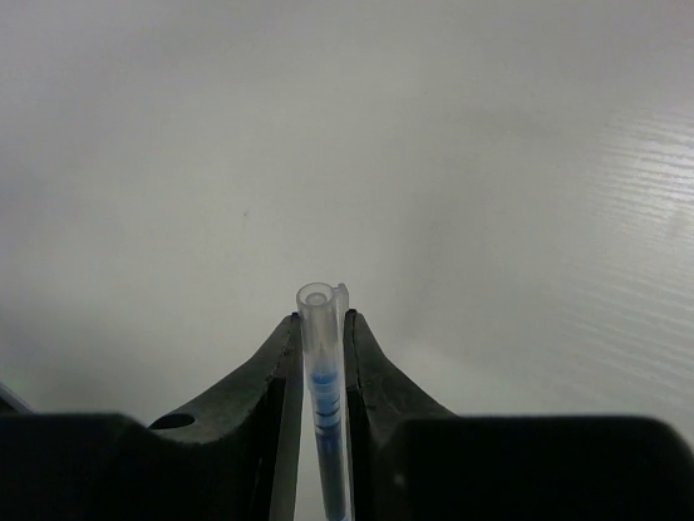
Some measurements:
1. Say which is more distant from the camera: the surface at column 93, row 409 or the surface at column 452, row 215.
the surface at column 93, row 409
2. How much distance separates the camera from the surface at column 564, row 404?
~21.5 cm
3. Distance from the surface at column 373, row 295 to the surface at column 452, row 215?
~5.7 cm
